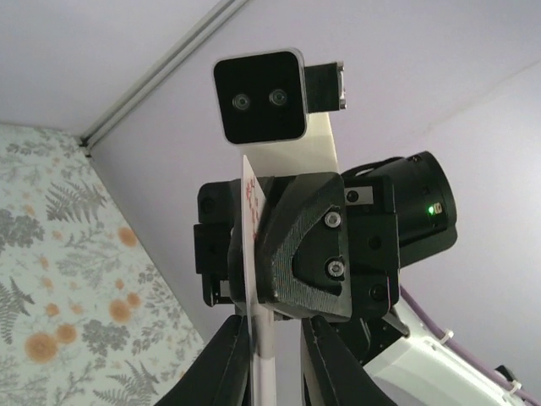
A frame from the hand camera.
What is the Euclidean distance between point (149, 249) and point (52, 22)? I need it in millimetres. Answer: My estimate is 451 mm.
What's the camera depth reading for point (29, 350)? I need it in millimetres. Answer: Somewhere near 464 mm.
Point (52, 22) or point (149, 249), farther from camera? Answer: Point (149, 249) is the farther one.
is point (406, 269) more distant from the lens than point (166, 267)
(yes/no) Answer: no
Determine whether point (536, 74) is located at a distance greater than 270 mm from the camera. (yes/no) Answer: yes
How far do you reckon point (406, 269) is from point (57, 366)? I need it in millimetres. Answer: About 583 mm, straight-line.
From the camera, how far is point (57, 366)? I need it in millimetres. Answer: Point (57, 366) sits about 482 mm away.
